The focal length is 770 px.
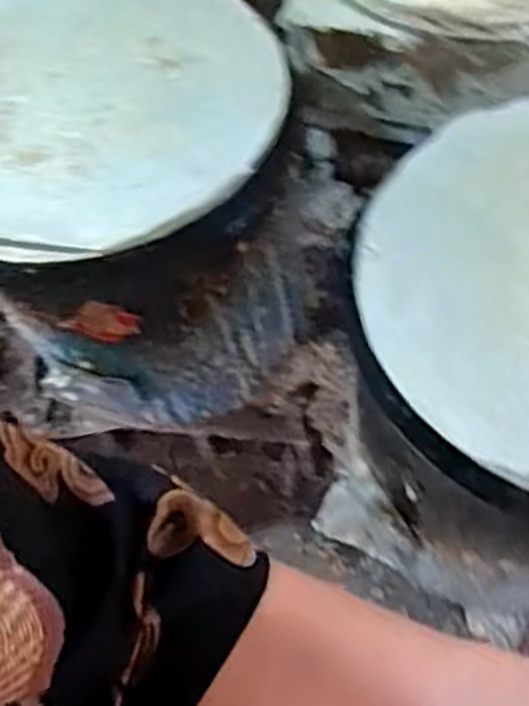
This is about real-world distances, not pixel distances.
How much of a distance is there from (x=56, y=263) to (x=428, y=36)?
18.52 inches

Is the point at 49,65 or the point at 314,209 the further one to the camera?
the point at 314,209

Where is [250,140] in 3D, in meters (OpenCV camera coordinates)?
(-0.012, -0.200, 0.706)

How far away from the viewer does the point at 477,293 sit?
627 millimetres

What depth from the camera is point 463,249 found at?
64.1 centimetres

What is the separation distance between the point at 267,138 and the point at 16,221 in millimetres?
236

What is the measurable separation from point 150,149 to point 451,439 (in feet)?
1.266

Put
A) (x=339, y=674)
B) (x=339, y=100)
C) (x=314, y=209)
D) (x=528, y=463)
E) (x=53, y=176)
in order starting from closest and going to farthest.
(x=339, y=674)
(x=528, y=463)
(x=53, y=176)
(x=339, y=100)
(x=314, y=209)

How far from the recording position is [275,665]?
0.321 m

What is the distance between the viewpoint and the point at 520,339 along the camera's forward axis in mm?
603

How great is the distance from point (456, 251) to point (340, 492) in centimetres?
48.0

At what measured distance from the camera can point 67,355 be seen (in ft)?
2.949

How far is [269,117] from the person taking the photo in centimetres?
71.7

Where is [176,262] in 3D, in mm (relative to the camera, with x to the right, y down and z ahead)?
(-80, -87, 727)

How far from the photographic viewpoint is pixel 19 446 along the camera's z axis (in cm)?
32.0

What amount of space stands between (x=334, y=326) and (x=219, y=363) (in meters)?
0.192

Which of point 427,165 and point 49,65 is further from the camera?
point 49,65

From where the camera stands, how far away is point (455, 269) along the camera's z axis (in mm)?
636

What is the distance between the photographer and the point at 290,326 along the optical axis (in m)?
1.025

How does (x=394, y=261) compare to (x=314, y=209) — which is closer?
(x=394, y=261)

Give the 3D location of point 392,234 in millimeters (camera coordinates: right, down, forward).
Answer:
(110, -102, 645)

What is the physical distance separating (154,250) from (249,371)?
33.7 cm

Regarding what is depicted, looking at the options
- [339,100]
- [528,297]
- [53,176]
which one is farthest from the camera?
[339,100]
